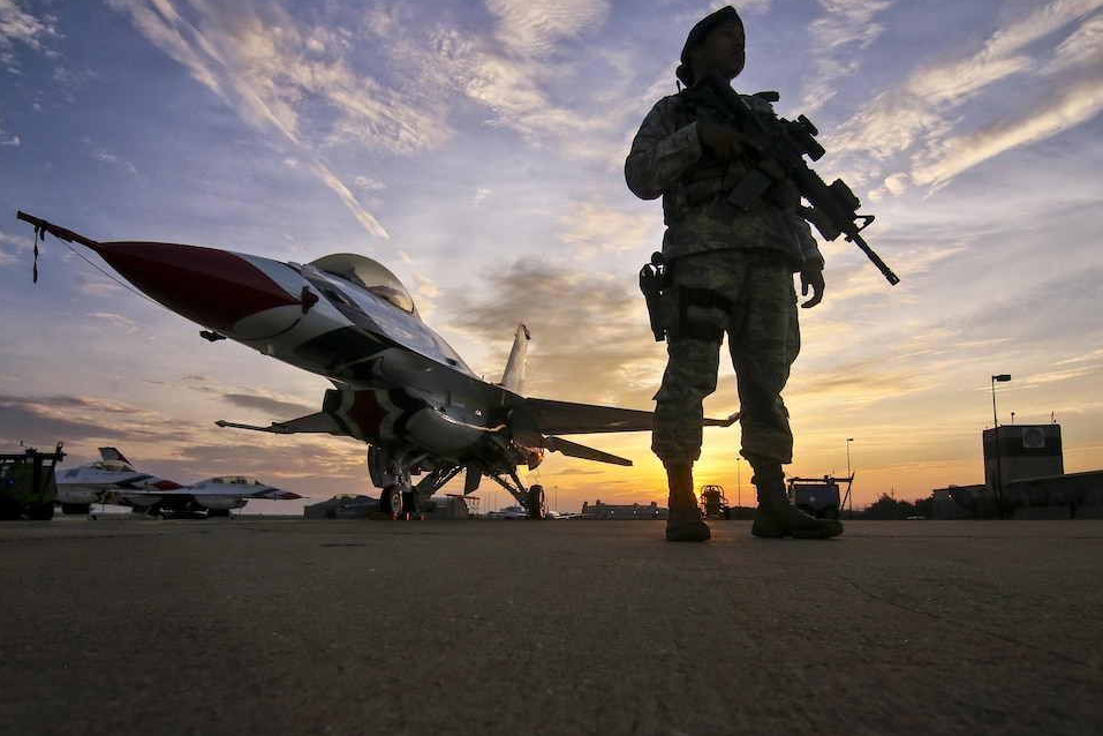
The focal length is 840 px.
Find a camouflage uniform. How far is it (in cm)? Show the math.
Location: (731, 278)
Edge pixels: (688, 90), (749, 459)
Size in pixels = √((749 - 688)² + (459 - 90)²) = 374 px
Physical size ≈ 116.1 cm
Distance from the camera = focal length · physical size / size in pixels = 840 · 116.1 / 374 = 260.8 cm
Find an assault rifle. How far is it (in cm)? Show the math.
Location: (793, 167)
Edge pixels: (705, 77), (898, 280)
Size in pixels = √((898 - 705)² + (280 - 77)²) = 280 px
Physical size ≈ 91.8 cm
Distance from the camera = focal length · physical size / size in pixels = 840 · 91.8 / 280 = 275.4 cm
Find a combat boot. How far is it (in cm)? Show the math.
Location: (783, 508)
Edge pixels: (749, 459), (813, 538)
Size in pixels = √((813 - 749)² + (538 - 459)²) = 102 px
Physical size ≈ 31.4 cm
Distance from the camera = focal length · physical size / size in pixels = 840 · 31.4 / 102 = 258.6 cm
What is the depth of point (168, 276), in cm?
382.5
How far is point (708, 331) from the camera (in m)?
2.52
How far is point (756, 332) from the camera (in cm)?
265.3
